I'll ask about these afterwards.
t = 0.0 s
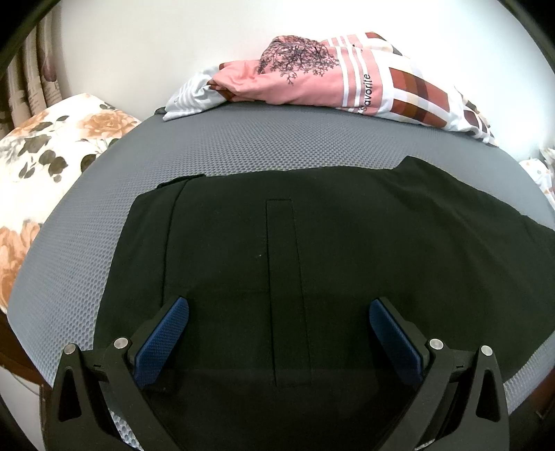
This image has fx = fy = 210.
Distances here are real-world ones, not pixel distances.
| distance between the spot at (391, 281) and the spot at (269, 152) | 7.7 inches |
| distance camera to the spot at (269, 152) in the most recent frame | 9.6 inches |
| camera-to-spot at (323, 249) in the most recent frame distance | 5.2 inches |
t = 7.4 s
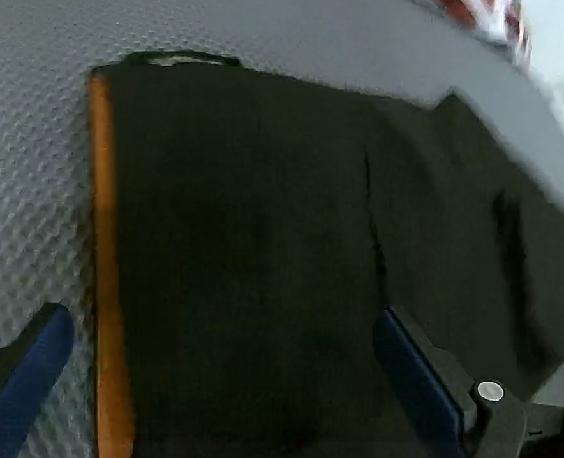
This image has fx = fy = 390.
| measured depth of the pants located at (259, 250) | 5.5 inches |
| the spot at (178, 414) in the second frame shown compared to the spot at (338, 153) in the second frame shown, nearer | the spot at (178, 414) in the second frame shown |
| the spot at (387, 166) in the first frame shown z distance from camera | 8.7 inches |
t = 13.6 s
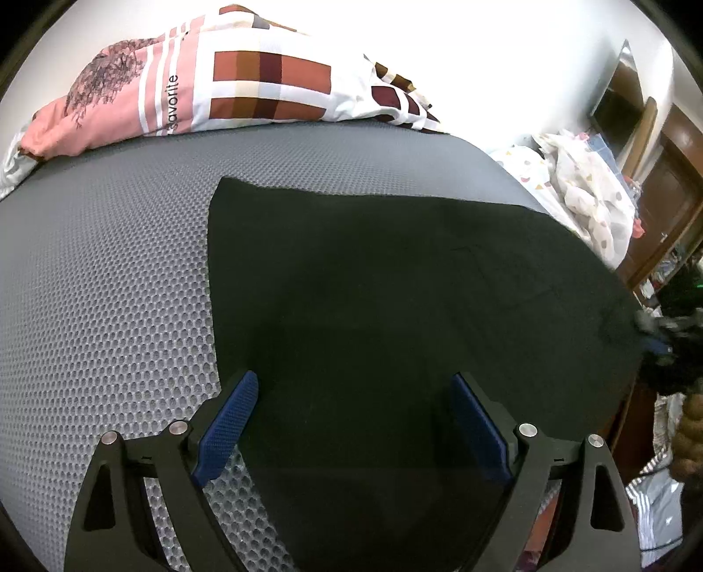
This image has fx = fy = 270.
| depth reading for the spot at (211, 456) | 2.5 inches |
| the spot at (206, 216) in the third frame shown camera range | 7.2 inches |
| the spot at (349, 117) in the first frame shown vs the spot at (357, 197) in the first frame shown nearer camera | the spot at (357, 197) in the first frame shown |
